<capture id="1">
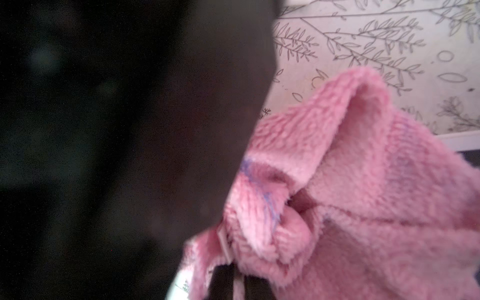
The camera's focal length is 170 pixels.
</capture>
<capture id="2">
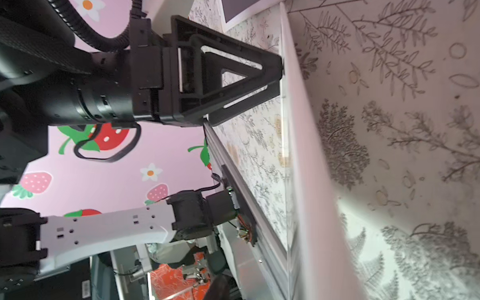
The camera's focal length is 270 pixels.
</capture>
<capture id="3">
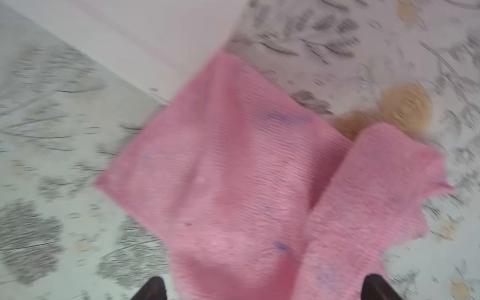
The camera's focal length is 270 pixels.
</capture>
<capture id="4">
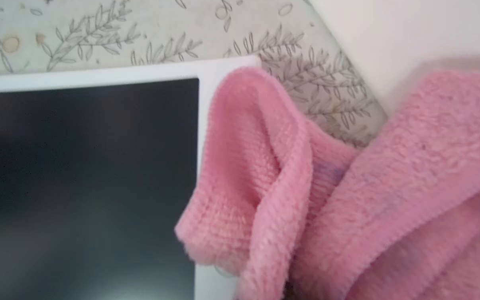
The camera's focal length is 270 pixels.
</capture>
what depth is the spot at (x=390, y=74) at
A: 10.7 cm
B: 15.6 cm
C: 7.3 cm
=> A: 10.7 cm
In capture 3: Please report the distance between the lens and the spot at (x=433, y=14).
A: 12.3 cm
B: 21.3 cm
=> B: 21.3 cm
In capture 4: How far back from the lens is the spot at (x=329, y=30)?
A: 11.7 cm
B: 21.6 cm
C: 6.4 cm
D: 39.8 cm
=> A: 11.7 cm
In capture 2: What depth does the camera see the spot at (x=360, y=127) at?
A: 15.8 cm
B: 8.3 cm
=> A: 15.8 cm
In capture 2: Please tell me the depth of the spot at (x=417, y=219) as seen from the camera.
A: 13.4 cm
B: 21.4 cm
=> A: 13.4 cm
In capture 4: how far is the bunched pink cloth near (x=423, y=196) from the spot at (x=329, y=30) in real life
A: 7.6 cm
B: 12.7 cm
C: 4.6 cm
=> A: 7.6 cm
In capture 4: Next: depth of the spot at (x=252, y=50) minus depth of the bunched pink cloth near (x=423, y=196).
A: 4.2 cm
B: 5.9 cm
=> A: 4.2 cm
